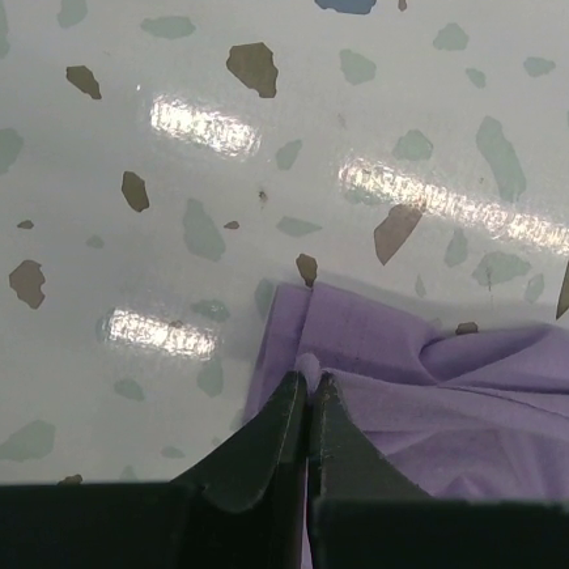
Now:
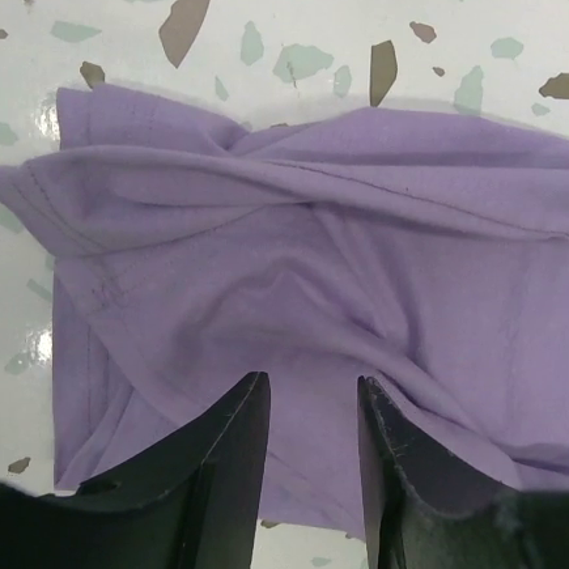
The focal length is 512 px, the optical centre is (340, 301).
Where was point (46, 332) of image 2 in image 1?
hidden
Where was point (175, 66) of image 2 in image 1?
[383, 263]
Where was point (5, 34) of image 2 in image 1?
[237, 225]
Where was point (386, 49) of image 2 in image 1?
out of view
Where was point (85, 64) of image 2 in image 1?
[302, 256]
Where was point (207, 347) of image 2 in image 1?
hidden
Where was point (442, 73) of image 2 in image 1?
out of view
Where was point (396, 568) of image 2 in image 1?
on the gripper
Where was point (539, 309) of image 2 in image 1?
out of view
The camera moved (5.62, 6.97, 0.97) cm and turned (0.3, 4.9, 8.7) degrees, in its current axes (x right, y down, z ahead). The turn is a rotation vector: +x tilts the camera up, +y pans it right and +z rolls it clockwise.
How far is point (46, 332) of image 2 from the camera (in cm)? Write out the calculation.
In image 1: hidden, so can't triangulate
Depth by eye ≈ 18.8 cm
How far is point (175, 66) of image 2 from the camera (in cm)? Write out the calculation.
In image 1: (383, 263)
Lens distortion: small
Without the rotation = (383, 263) rotated by (-0.3, -4.9, -8.7) degrees = (333, 263)
Shift in y = 263 − 66 = 197 px
Pixels from centre = 263 − 301 = -38 px
Depth = (focal length × move down − pixels from centre × move ahead) / shift = (512 × 6.97 − (-38) × 0.97) / 197 = (3568.64 − (-36.86)) / 197 = 3605.5 / 197 = 18.3 cm
